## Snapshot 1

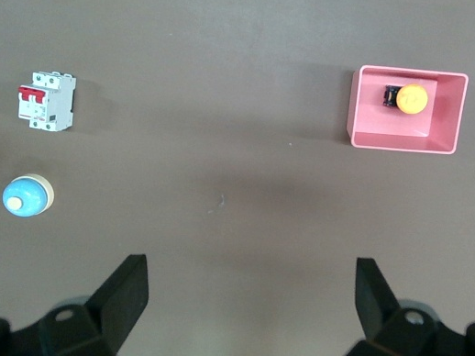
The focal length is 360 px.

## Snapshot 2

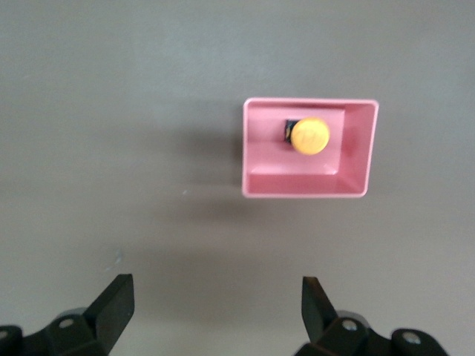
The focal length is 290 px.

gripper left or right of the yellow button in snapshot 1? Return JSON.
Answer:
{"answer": "left"}
